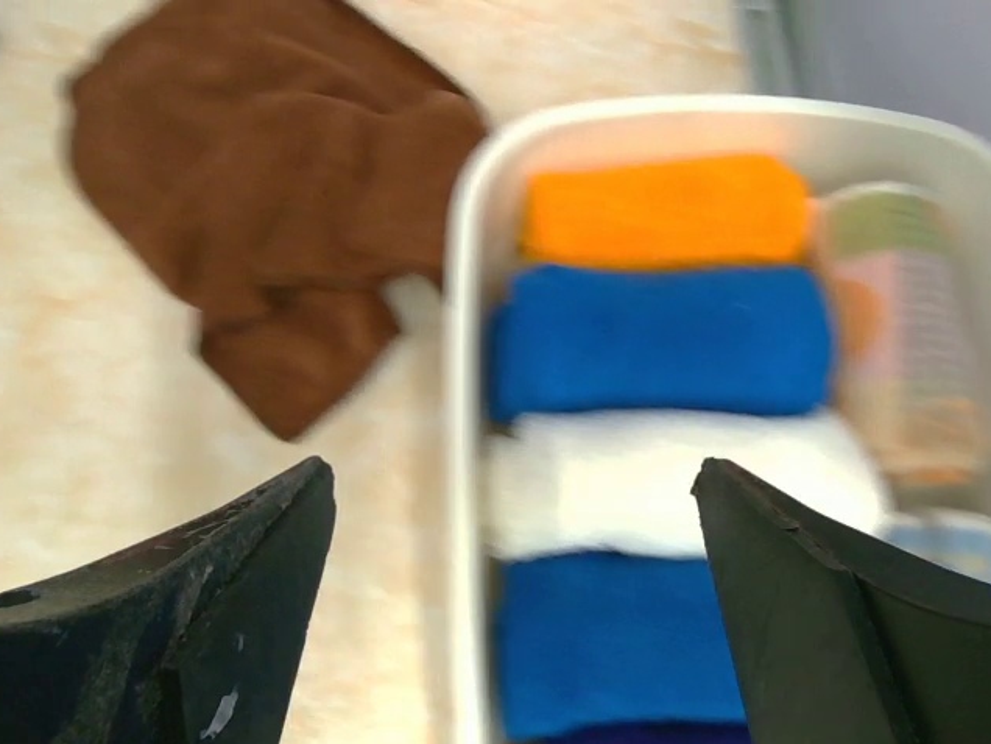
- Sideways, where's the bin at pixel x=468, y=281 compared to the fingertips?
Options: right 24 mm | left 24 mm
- left 24 mm
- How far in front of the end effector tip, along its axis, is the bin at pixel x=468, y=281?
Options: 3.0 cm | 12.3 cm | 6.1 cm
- 12.3 cm
